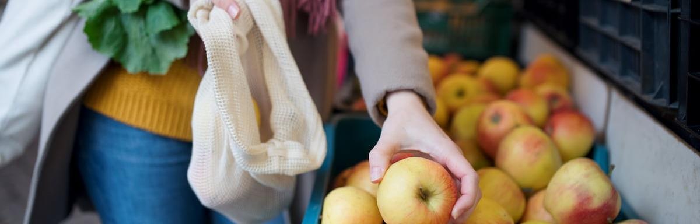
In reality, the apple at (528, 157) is 3 inches wide.
